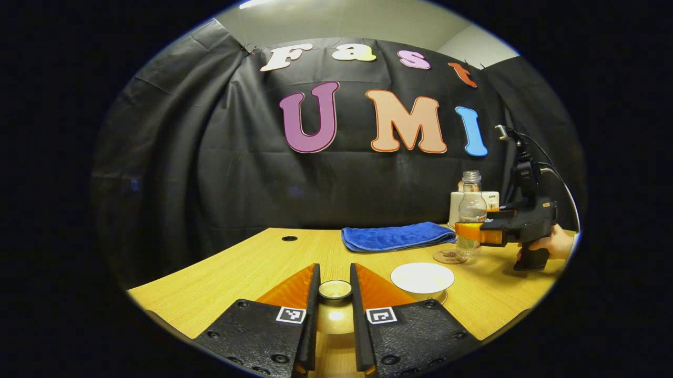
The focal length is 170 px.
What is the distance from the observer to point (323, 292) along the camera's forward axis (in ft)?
0.328

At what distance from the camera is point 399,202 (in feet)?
2.077

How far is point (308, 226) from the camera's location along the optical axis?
68.5cm

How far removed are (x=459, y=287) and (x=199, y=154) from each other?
2.856 ft

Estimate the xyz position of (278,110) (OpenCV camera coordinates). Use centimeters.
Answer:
(-25.7, -41.8, 65.2)

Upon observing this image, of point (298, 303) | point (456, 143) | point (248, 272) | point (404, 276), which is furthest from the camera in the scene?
point (456, 143)

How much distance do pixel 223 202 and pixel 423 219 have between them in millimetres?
827

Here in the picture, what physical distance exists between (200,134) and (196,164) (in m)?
0.142

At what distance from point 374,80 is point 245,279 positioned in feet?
3.008

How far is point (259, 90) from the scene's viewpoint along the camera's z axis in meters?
0.633

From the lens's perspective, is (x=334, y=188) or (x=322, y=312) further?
(x=334, y=188)

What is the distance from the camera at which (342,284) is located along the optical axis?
108 mm

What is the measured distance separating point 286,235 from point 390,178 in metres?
0.462

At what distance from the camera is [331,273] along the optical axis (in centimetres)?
29.1

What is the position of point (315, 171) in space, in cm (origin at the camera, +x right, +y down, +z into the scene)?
(-8.1, -9.1, 66.3)

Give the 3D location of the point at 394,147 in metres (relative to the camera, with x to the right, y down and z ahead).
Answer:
(0.231, -0.197, 0.609)

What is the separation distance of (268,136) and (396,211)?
63.8 centimetres

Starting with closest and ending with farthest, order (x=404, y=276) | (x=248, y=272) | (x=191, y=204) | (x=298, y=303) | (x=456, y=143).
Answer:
1. (x=298, y=303)
2. (x=404, y=276)
3. (x=248, y=272)
4. (x=191, y=204)
5. (x=456, y=143)

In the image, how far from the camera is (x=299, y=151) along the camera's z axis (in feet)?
2.127

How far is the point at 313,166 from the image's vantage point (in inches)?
26.07

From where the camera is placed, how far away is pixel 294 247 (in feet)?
1.480

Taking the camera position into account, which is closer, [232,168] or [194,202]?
[194,202]

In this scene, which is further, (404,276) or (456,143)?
(456,143)
